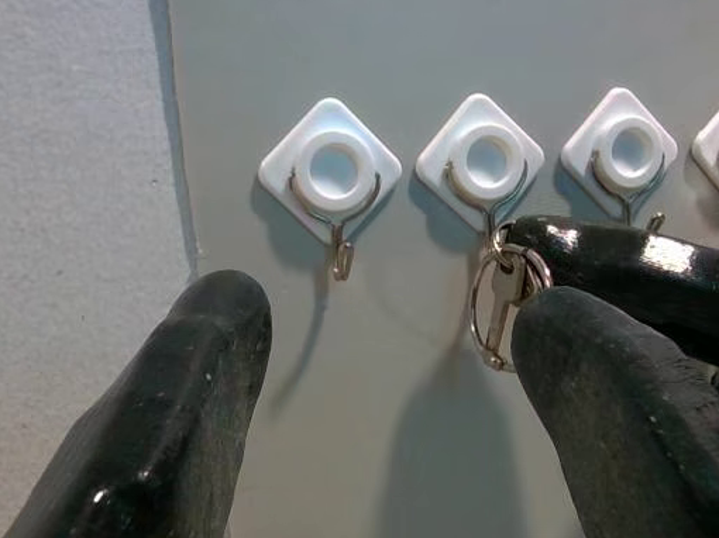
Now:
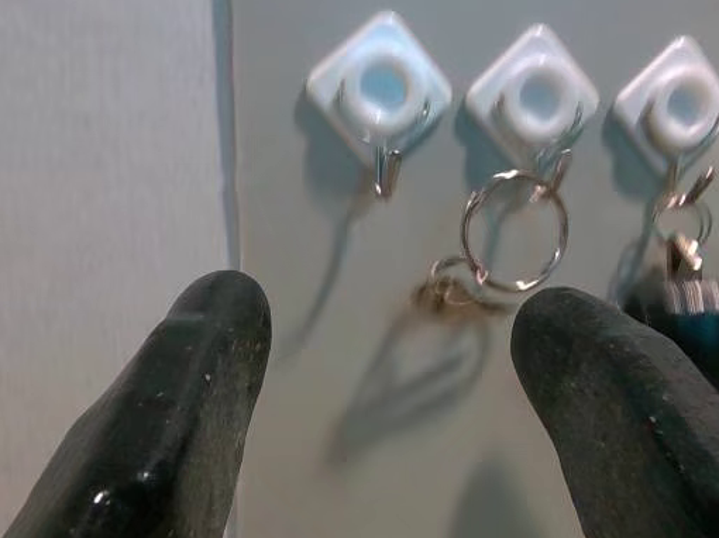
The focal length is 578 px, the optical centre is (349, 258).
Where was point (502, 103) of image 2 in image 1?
[451, 167]
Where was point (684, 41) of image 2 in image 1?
[620, 92]
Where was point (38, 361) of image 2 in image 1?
[25, 470]
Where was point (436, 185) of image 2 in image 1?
[397, 252]
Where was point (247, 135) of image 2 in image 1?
[207, 228]
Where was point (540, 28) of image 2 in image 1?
[479, 97]
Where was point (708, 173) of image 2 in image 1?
[659, 215]
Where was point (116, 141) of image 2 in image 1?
[80, 248]
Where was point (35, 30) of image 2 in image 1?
out of view
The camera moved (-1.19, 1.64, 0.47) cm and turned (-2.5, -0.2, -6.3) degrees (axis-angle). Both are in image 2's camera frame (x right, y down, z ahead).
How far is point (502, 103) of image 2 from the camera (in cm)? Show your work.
Match in image 1: (451, 167)
Lens distortion: small
Without the rotation = (451, 167) rotated by (2.5, 0.2, 6.3) degrees = (465, 153)
Shift in y = 153 − 103 = 50 px
Pixels from centre = 153 − 258 = -105 px
Depth = (focal length × move down − pixels from centre × move ahead) ÷ shift = (578 × 1.64 − (-105) × 0.47) ÷ 50 = (947.92 − (-49.35)) ÷ 50 = 997.27 ÷ 50 = 19.9 cm
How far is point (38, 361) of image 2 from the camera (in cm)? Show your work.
Match in image 1: (25, 470)
Lens distortion: small
Without the rotation = (25, 470) rotated by (2.5, 0.2, 6.3) degrees = (12, 406)
Shift in y = 406 − 361 = 45 px
Pixels from centre = 406 − 258 = 148 px
Depth = (focal length × move down − pixels from centre × move ahead) ÷ shift = (578 × 1.64 − 148 × 0.47) ÷ 45 = (947.92 − 69.56) ÷ 45 = 878.36 ÷ 45 = 19.5 cm
